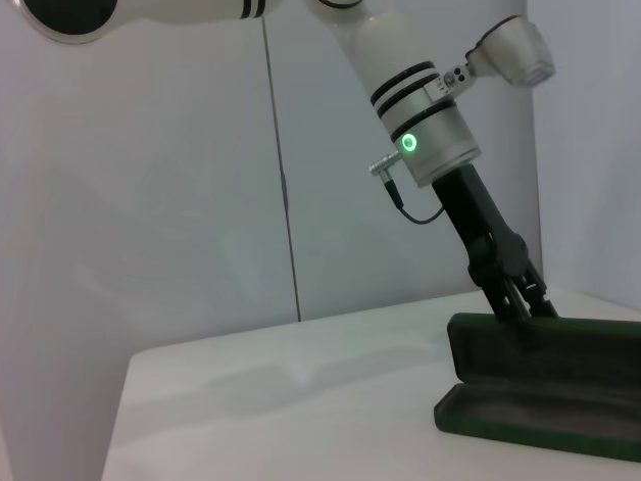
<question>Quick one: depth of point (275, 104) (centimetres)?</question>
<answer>I'd estimate 80.0 cm.</answer>
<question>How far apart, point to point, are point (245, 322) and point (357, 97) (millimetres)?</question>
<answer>I'd say 335 mm.</answer>
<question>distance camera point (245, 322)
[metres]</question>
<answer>Estimated at 0.820 m.</answer>
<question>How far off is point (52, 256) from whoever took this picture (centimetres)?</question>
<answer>About 75.6 cm.</answer>
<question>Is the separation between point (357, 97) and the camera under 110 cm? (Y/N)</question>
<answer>Y</answer>
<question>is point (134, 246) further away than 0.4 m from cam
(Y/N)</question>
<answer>Y</answer>
